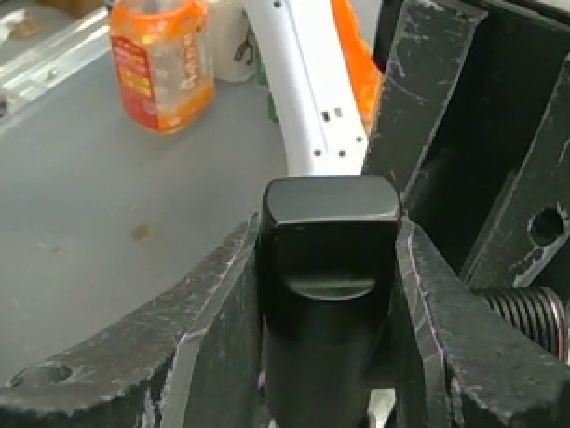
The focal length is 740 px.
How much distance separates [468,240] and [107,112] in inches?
28.57

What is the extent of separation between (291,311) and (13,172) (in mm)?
720

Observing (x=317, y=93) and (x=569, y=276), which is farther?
(x=317, y=93)

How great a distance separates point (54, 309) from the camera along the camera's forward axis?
26.29 inches

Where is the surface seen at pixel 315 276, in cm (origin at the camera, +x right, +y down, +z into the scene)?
(0.6, 1.1, 13.3)

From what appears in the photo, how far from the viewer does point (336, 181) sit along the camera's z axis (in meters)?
0.135

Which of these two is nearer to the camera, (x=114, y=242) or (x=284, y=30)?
(x=284, y=30)

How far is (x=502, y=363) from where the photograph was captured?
0.078 m

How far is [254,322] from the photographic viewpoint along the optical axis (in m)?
0.130

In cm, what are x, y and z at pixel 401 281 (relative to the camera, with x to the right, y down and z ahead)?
(1.8, 1.0, 11.0)

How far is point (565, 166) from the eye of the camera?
0.171 m

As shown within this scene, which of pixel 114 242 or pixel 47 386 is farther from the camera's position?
pixel 114 242

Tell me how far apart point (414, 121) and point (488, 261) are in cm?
4.1

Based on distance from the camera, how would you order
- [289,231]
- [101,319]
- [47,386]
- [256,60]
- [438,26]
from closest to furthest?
[47,386] < [289,231] < [438,26] < [101,319] < [256,60]

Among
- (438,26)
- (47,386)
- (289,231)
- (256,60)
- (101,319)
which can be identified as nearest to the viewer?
(47,386)

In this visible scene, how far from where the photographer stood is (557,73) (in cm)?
17.8

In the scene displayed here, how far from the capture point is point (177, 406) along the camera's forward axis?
3.12 inches

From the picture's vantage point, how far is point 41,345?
0.643 metres

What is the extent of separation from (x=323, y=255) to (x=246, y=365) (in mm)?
23

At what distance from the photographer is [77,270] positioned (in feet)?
2.292

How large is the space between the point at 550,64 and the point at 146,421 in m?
0.147

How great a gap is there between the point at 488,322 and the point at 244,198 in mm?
671

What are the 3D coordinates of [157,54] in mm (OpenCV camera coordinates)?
(-128, -162, 745)
